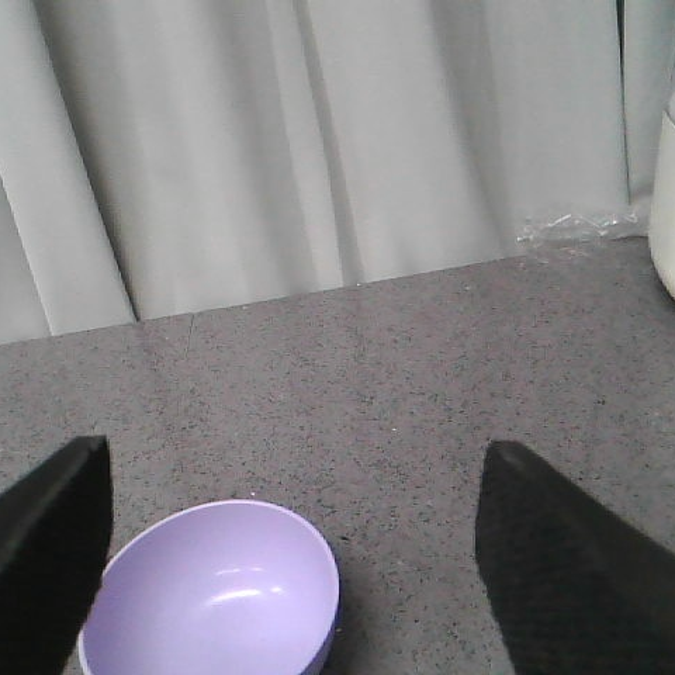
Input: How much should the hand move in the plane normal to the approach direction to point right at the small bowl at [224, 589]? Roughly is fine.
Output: Shift 4 cm left and 22 cm down.
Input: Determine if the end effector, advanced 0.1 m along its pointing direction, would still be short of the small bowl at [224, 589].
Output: yes
